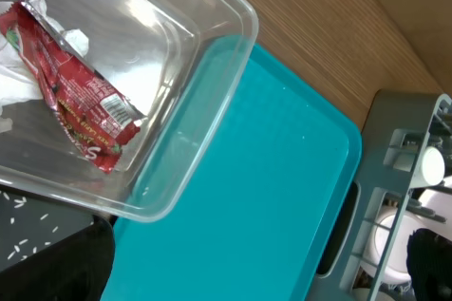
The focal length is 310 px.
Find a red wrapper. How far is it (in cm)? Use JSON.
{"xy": [86, 103], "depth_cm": 25.4}
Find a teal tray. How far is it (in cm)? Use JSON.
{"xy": [235, 247], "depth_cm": 38.7}
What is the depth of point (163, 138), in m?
0.308
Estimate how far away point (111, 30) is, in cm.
28.2
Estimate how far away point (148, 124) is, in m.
0.306
